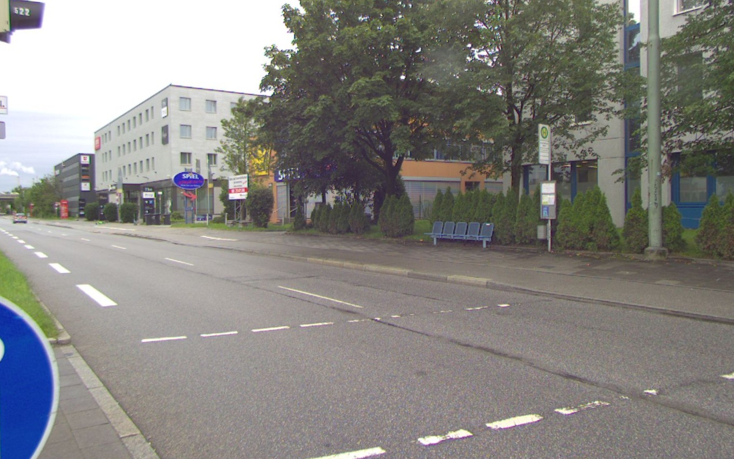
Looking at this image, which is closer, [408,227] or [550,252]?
[550,252]

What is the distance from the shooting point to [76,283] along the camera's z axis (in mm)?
10549

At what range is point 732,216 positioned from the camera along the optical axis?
12185 millimetres

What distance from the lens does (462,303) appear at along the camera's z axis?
28.7 feet

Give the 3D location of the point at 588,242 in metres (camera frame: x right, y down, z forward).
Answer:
(6.02, 0.32, 14.97)

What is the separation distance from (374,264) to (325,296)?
4.98 m

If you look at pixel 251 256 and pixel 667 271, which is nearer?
pixel 667 271

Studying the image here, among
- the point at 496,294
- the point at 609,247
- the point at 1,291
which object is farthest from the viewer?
the point at 609,247

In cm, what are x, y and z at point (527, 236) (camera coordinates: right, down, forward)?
(490, 19, 1670)

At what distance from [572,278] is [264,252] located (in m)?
10.9

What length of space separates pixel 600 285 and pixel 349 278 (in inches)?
200

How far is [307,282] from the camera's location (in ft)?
36.1

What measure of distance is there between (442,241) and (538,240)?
3202mm

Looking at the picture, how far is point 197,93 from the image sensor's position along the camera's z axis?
6186 centimetres

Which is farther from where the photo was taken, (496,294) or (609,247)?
(609,247)

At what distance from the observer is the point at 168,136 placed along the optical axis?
59.9m

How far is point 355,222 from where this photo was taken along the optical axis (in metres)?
23.4

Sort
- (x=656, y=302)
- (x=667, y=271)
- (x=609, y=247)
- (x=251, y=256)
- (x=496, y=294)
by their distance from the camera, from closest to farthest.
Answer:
1. (x=656, y=302)
2. (x=496, y=294)
3. (x=667, y=271)
4. (x=609, y=247)
5. (x=251, y=256)

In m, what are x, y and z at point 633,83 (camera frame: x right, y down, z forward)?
(7.16, -3.79, 14.66)

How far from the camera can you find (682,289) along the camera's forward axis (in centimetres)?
967

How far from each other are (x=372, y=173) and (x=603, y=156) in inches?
417

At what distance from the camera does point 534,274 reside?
11.5 m

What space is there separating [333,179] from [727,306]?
2040cm
